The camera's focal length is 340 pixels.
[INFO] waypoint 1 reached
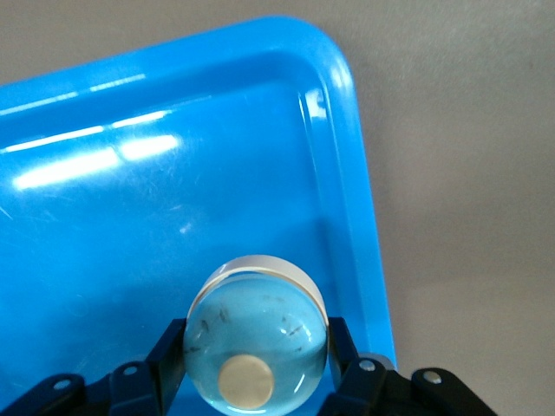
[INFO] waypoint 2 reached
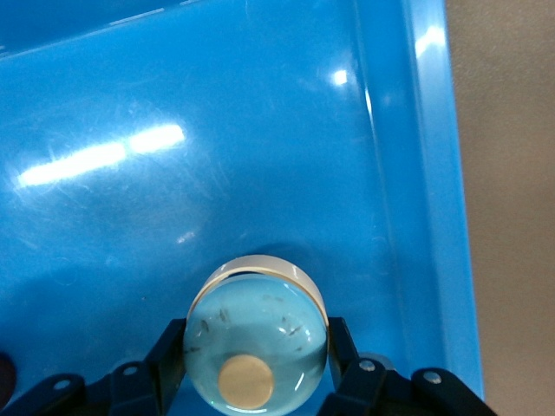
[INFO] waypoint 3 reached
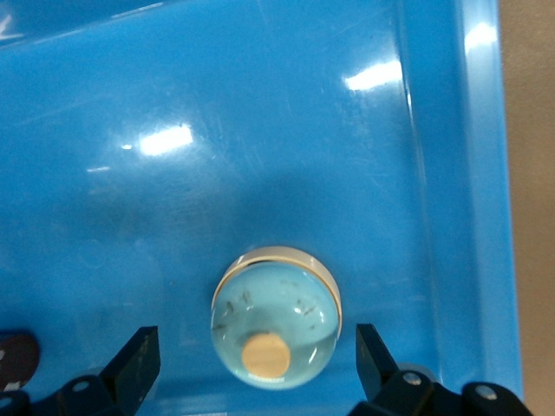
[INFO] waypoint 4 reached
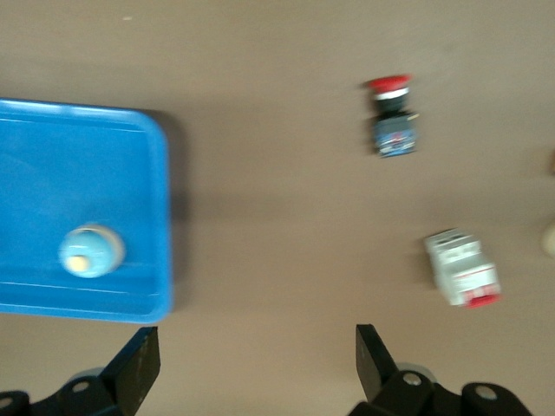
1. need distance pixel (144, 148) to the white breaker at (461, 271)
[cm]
37.3
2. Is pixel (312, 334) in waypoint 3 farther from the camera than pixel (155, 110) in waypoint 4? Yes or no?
no
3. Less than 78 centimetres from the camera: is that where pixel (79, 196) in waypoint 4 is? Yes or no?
yes
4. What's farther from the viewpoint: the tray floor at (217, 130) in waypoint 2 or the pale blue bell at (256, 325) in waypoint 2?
tray floor
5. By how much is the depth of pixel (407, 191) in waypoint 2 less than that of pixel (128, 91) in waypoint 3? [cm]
2.1
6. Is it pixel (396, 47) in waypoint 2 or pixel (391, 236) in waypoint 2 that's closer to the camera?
pixel (396, 47) in waypoint 2
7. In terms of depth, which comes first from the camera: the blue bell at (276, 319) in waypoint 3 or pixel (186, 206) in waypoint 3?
blue bell at (276, 319) in waypoint 3
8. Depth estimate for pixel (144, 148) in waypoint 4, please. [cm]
37.7
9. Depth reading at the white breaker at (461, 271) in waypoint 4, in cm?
35.7
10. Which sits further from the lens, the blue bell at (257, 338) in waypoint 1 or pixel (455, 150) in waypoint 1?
pixel (455, 150) in waypoint 1
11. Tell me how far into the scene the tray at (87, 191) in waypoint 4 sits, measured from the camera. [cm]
39.5
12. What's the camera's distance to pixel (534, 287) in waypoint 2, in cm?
16.3
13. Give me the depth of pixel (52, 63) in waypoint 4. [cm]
35.1
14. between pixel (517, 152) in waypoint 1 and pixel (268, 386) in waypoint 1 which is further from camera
pixel (517, 152) in waypoint 1
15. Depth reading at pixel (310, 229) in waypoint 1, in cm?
19.7
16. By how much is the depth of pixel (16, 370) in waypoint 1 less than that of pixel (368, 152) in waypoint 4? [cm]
13.6
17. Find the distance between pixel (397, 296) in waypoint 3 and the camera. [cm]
16.7
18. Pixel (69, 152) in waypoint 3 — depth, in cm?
17.0
